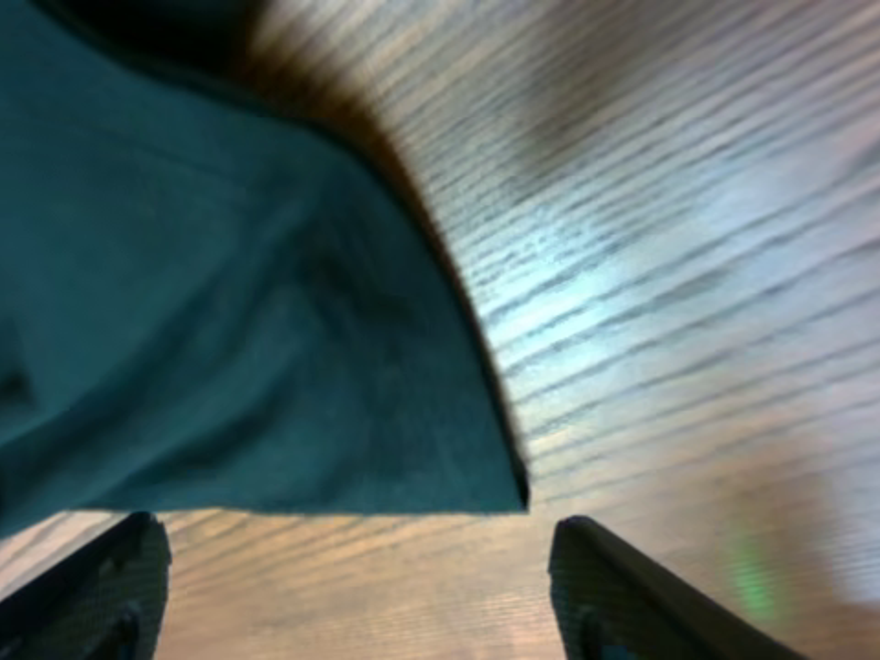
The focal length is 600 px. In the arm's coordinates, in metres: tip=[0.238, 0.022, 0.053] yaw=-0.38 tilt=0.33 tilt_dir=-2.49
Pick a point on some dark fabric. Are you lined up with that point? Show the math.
Dark fabric: pixel (120, 310)
Spot straight below the gripper: (405, 303)
Offset right in the picture ≈ -0.075 m
Offset up in the picture ≈ -0.012 m
Picture right, in the arm's axes = (cos(yaw), sin(yaw)) = (cos(-0.38), sin(-0.38)) = (0.929, -0.371)
Picture up, in the arm's axes = (-sin(yaw), cos(yaw)) = (0.371, 0.929)
Move = offset right × picture right + offset up × picture up = -0.075 × (0.929, -0.371) + (-0.012) × (0.371, 0.929) = (-0.074, 0.017) m
Goal = tip + move = (0.238, 0.022) + (-0.074, 0.017) = (0.164, 0.039) m
Distance to move = √((-0.074)² + 0.017²) = 0.076 m
Lined up (within 0.02 m)? 0.076 ≥ 0.02, so no
